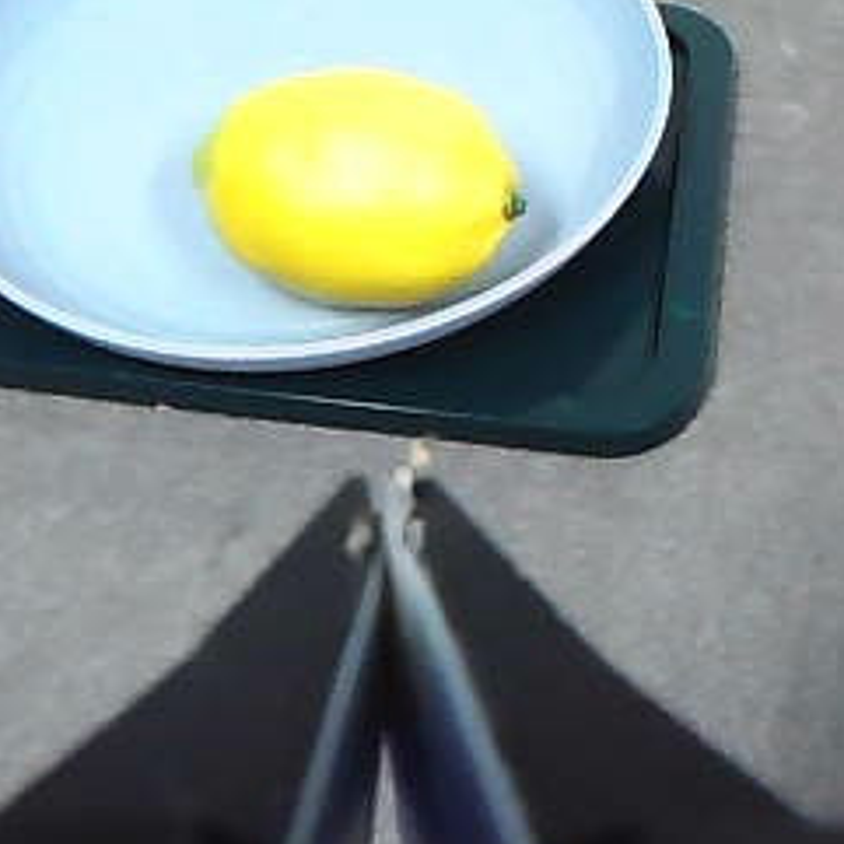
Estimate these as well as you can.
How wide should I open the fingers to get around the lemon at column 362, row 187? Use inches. 2.9
